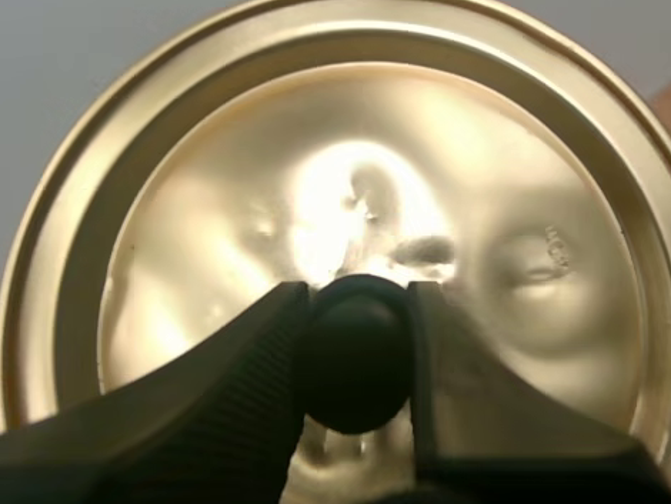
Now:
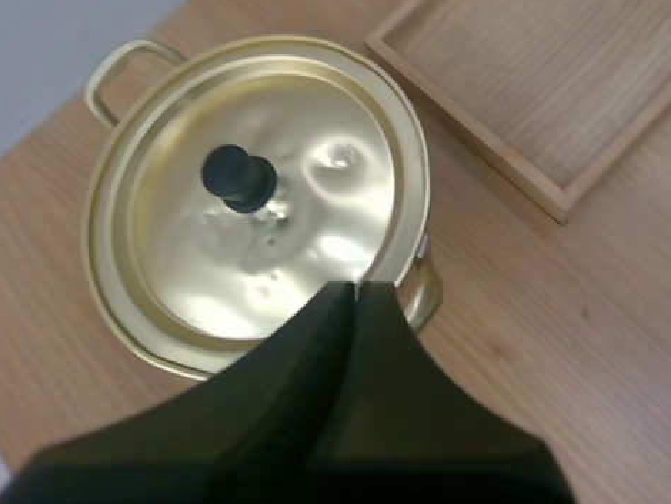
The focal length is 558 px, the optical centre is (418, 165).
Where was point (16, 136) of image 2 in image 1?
hidden
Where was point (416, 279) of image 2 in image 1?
out of view
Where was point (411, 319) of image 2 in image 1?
out of view
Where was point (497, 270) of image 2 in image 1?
out of view
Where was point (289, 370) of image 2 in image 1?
on the gripper
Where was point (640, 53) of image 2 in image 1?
out of view
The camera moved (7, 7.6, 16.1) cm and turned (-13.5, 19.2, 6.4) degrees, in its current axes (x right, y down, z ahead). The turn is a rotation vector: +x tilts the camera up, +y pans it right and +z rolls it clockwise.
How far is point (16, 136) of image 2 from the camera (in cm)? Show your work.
Same point in image 1: hidden, so can't triangulate
Estimated depth: about 38.2 cm
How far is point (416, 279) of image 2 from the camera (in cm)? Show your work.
Same point in image 1: out of view, so can't triangulate
Estimated depth: about 22.8 cm
